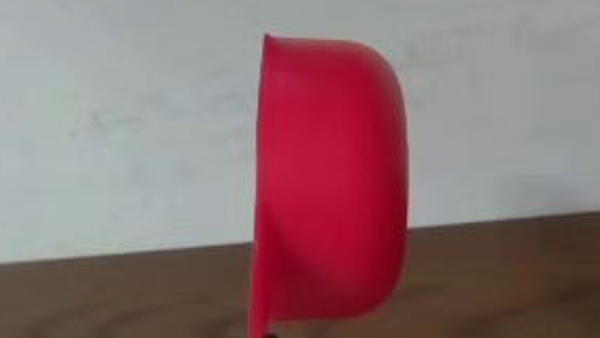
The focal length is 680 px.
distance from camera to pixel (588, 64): 17.0 in.
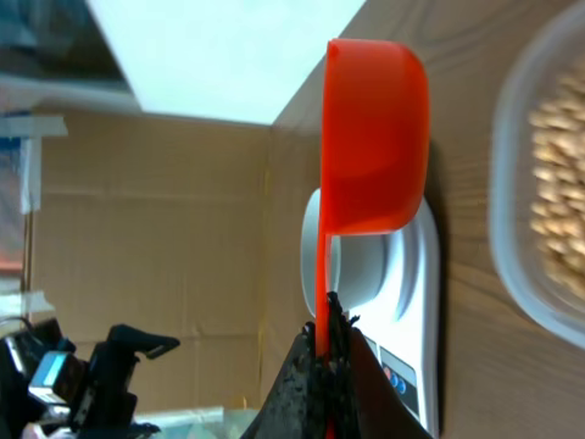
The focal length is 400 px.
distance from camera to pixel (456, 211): 11.9 in.
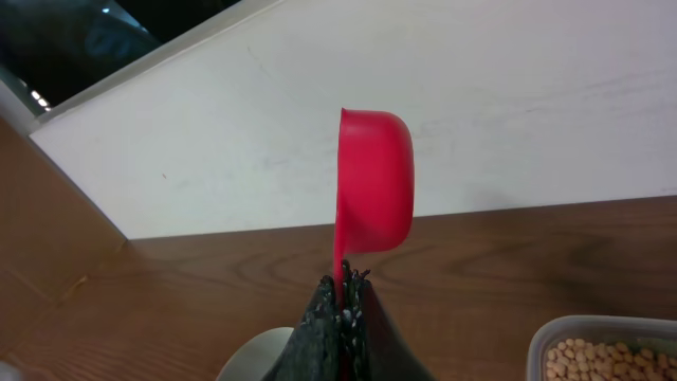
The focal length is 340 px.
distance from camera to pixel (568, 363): 9.8 in.
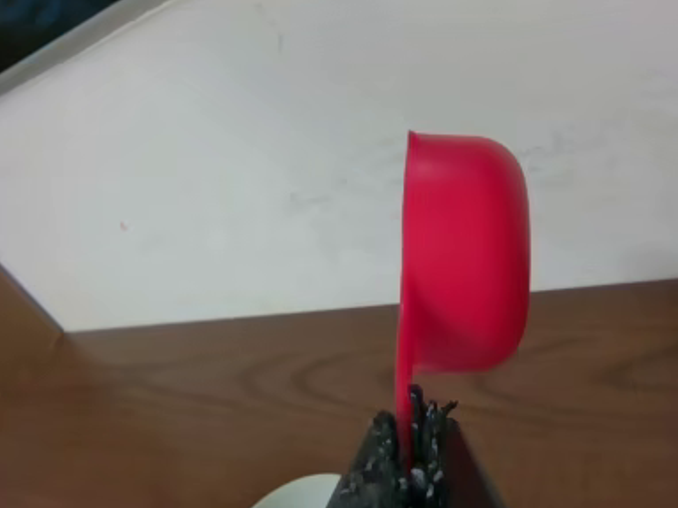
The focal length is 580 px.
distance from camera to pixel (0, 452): 31.1 in.
